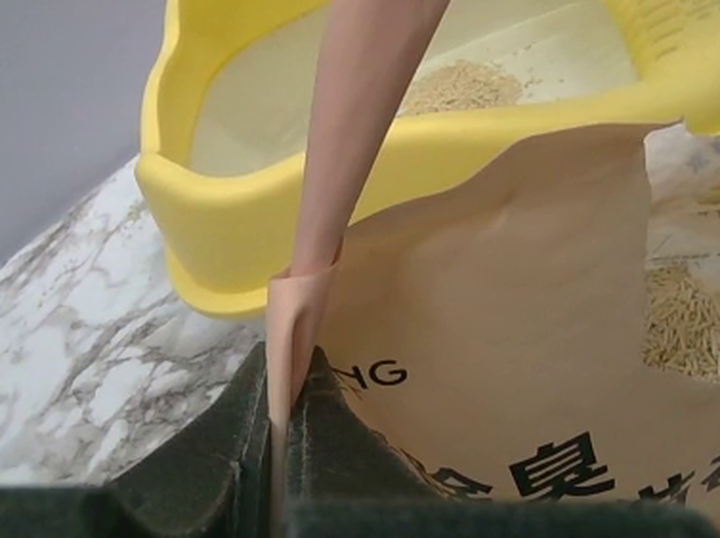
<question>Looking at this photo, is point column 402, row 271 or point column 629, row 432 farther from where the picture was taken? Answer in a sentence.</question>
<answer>I think point column 629, row 432.</answer>
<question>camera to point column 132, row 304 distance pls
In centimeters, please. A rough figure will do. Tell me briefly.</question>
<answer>58 cm or so.</answer>
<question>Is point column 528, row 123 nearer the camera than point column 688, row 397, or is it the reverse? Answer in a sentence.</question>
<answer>The closer one is point column 688, row 397.</answer>
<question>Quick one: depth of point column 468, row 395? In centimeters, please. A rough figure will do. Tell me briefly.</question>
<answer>14 cm or so.</answer>
